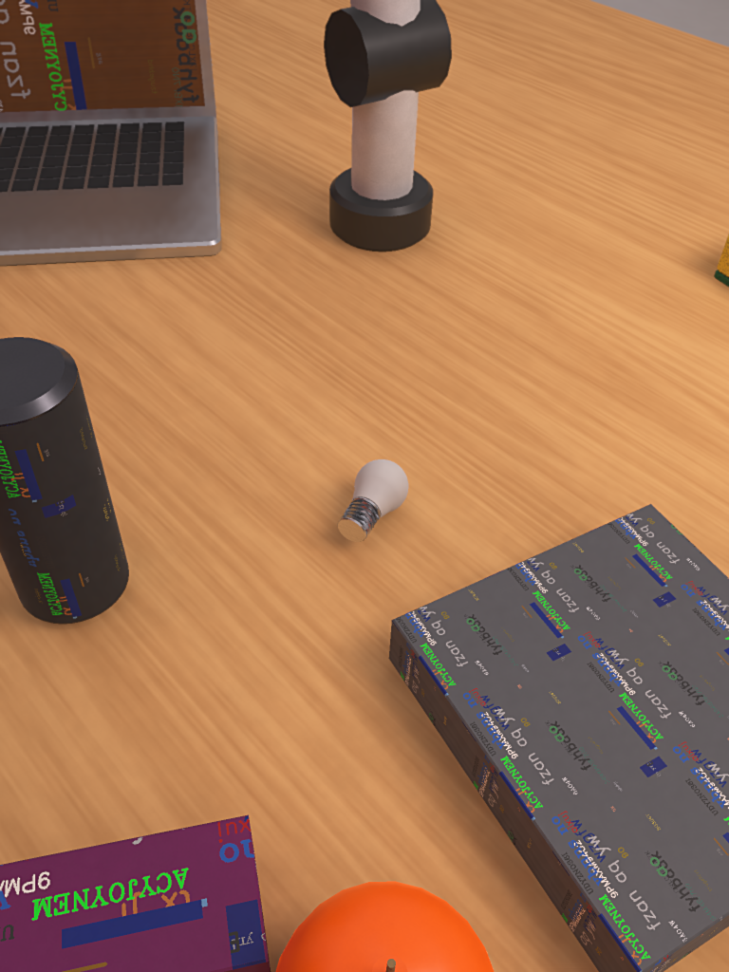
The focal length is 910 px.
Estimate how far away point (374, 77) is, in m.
0.574
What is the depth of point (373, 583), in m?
0.453
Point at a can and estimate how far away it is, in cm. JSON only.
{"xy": [54, 489], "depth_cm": 36.8}
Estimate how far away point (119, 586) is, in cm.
43.4
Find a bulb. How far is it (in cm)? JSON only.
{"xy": [373, 497], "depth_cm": 46.3}
